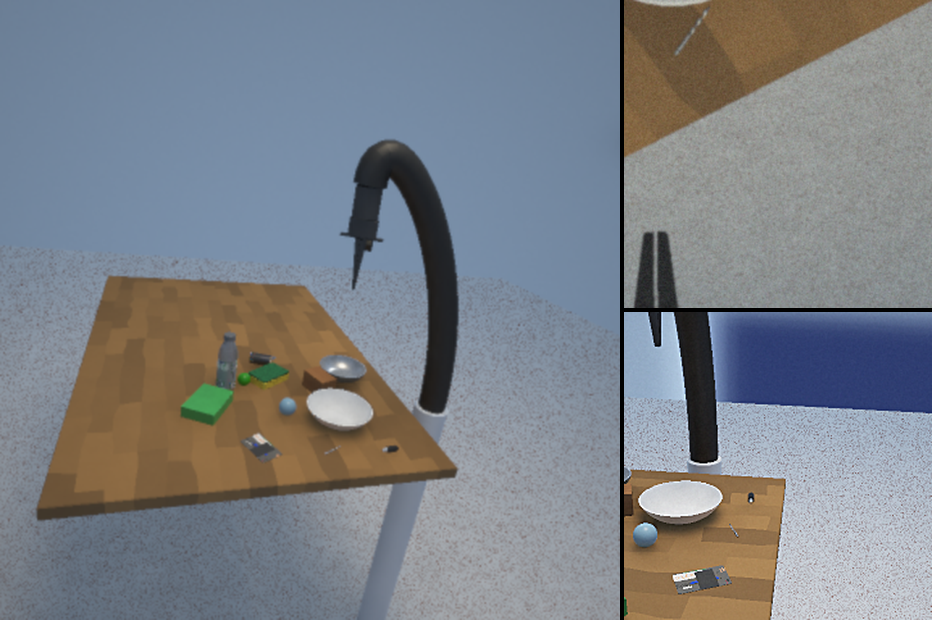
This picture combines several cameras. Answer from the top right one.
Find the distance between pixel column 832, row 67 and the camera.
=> Close to 1.64 m.
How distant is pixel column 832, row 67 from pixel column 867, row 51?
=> roughly 0.10 m
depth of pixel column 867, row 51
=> Approximately 1.63 m.
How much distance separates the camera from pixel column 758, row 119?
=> I'd estimate 1.71 m.
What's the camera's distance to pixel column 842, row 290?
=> Roughly 2.44 m from the viewpoint.
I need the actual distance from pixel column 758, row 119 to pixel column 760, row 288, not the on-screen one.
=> ~0.91 m
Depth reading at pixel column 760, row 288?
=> I'd estimate 2.33 m.
